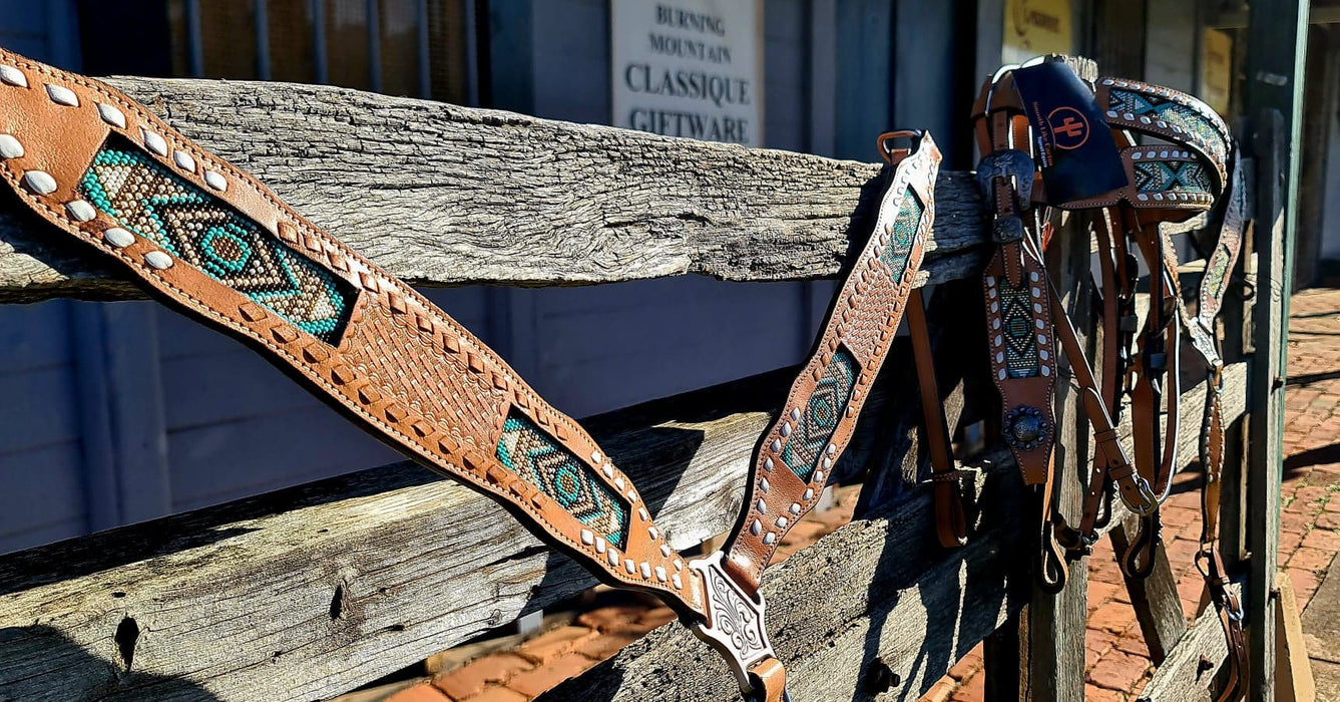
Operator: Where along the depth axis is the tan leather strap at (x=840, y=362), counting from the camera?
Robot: 43.6 inches
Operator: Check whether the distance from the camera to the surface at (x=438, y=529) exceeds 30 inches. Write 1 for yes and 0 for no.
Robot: 1
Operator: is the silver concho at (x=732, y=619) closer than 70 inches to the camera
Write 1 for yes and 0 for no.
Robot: 1
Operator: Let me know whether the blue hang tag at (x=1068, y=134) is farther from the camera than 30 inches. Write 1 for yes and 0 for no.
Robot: 1
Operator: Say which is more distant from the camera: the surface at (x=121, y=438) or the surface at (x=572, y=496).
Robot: The surface at (x=121, y=438)
